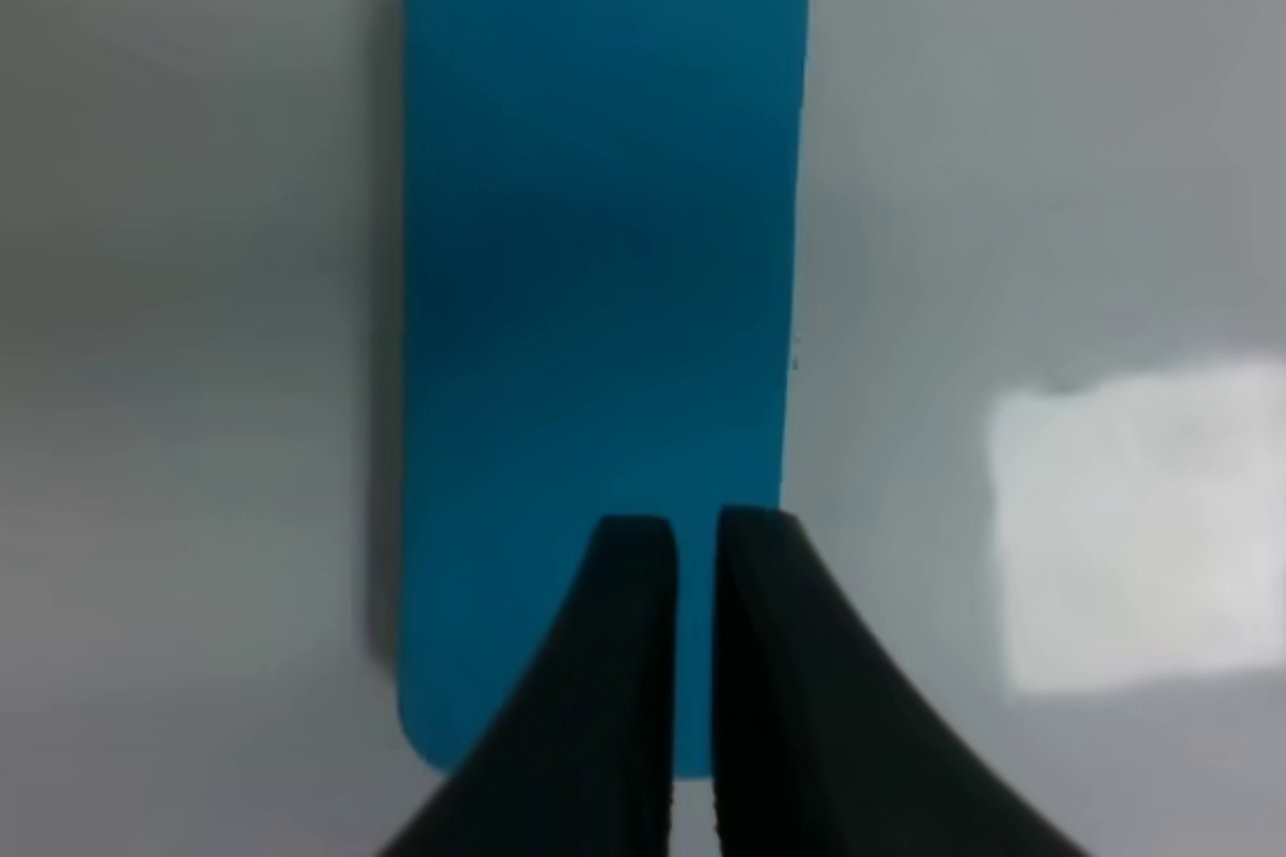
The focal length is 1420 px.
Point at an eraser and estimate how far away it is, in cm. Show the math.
Location: (600, 251)
Edges: (404, 332), (790, 345)
Size in pixels = √((790 - 404)² + (345 - 332)²) = 386 px
Real size ≈ 5.0 cm
Distance from the camera = focal length · real size / size in pixels = 1420 · 5.0 / 386 = 18.4 cm
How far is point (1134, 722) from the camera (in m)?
0.113
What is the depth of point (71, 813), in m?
0.080
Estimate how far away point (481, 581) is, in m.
0.187
